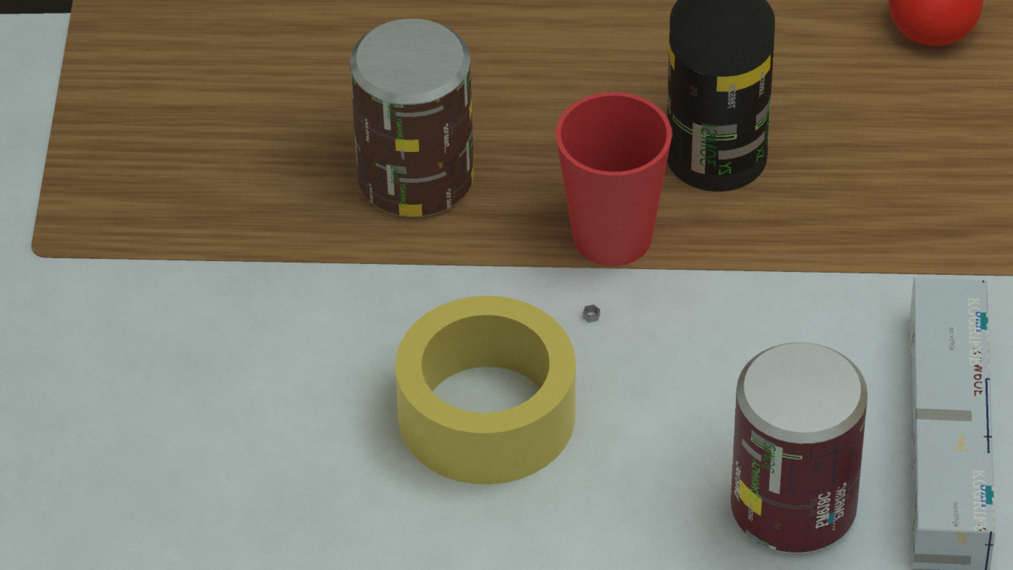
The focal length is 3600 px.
Camera distance of the nut near <591, 309>? (Unit: m) Just the number.
2.22
Tell me how far into the scene the cup near <613, 173> sits, measured from the camera. (Unit: m) Just the number.
2.16
How far is the can near <797, 447> away from the cup near <613, 173>? (Unit: m) Just the number.
0.24
Estimate the true distance between pixel <676, 37> and the nut near <591, 309>. (Unit: m) Just the number.
0.18
